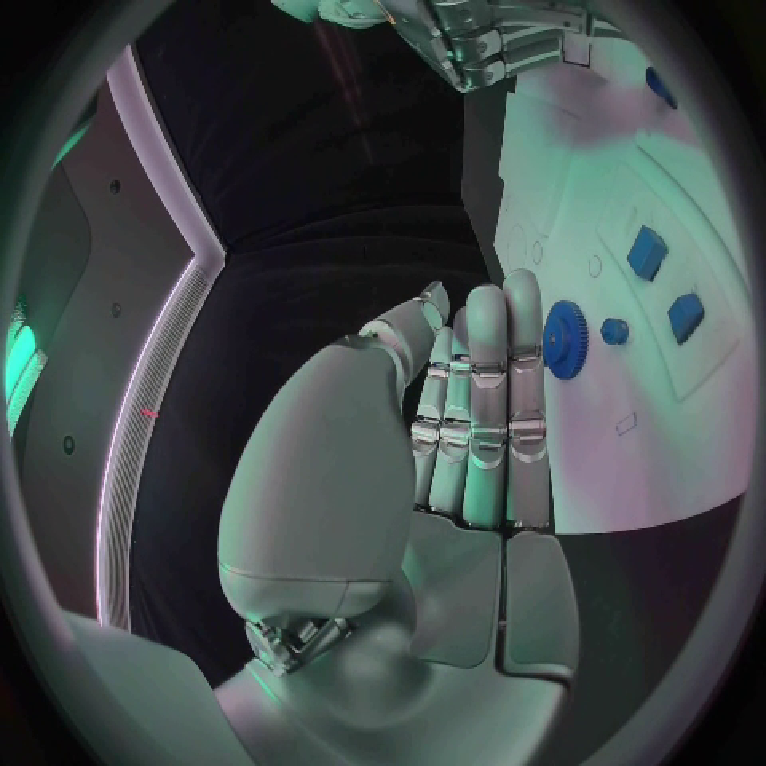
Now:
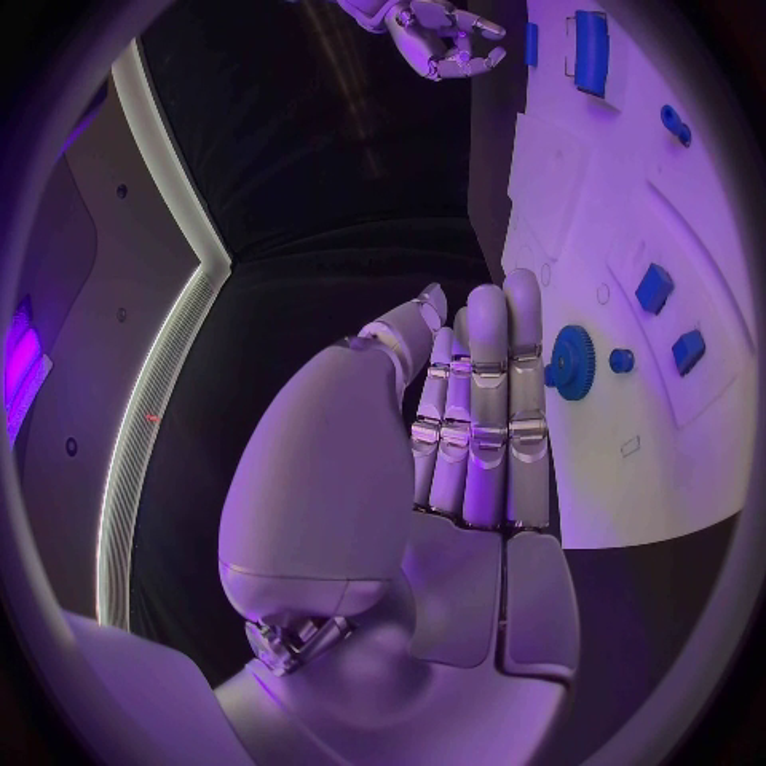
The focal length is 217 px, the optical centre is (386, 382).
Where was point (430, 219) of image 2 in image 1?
[424, 206]
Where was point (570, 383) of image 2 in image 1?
[562, 360]
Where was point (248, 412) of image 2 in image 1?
[243, 403]
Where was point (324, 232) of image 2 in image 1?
[318, 220]
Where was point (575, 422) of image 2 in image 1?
[568, 401]
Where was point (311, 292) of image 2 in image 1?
[306, 281]
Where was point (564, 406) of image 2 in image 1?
[556, 385]
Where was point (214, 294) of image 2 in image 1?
[208, 287]
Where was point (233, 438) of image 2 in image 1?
[229, 429]
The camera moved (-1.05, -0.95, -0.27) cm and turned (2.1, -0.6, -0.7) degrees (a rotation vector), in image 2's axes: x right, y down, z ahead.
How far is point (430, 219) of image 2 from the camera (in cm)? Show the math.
In image 1: (424, 206)
Lens distortion: too large to triangulate
Depth by eye ≈ 86.0 cm
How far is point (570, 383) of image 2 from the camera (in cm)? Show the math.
In image 1: (562, 360)
Lens distortion: too large to triangulate
Depth by eye ≈ 16.8 cm
